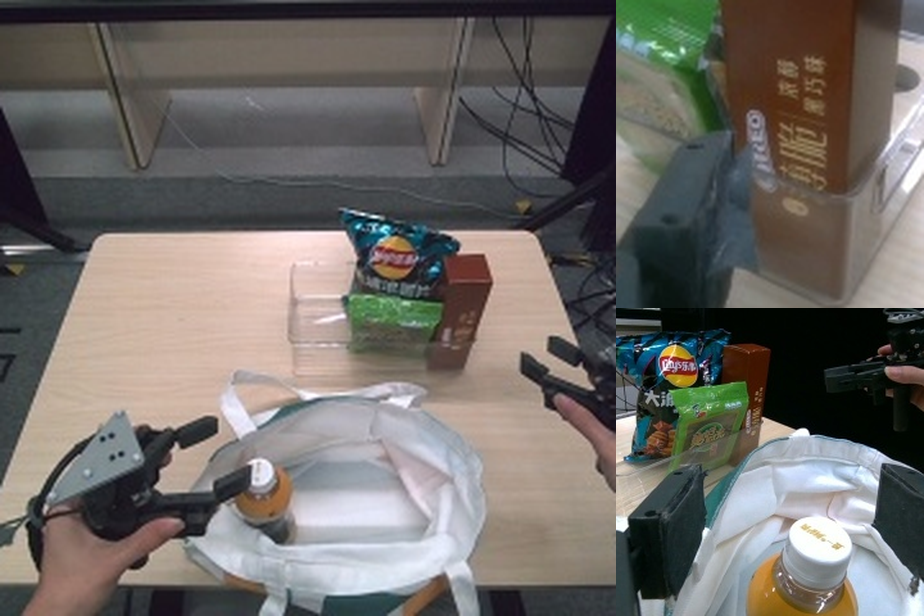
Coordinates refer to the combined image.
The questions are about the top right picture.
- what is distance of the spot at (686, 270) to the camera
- 7.3 centimeters
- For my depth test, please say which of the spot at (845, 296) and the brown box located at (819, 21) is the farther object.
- the spot at (845, 296)
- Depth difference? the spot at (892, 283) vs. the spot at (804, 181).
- 5.2 centimeters
